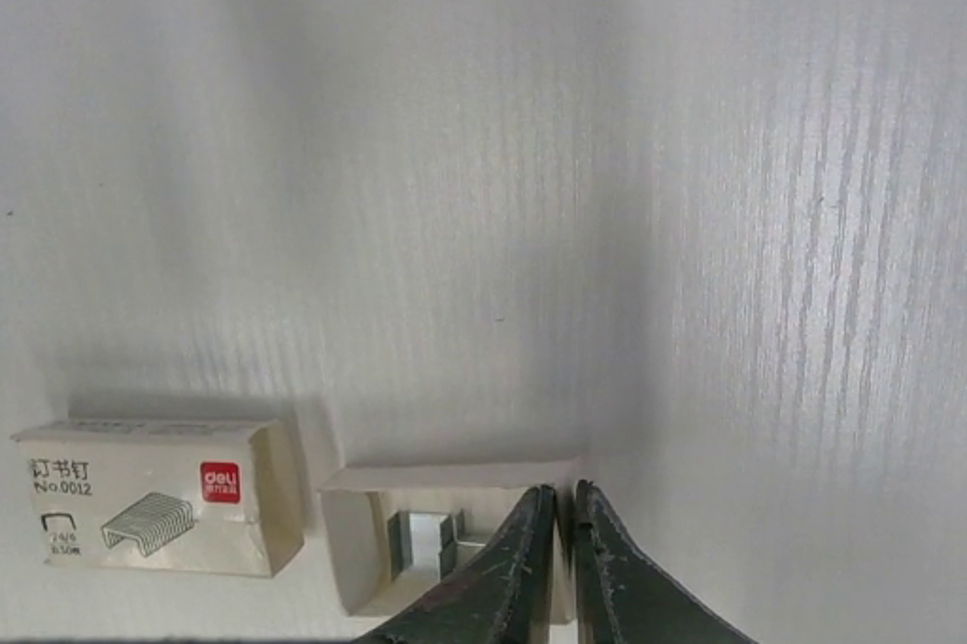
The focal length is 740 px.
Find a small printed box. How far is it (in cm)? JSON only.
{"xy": [131, 493], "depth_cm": 15.4}
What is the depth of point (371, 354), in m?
0.155
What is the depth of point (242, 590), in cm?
18.0
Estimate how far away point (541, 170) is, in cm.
13.9
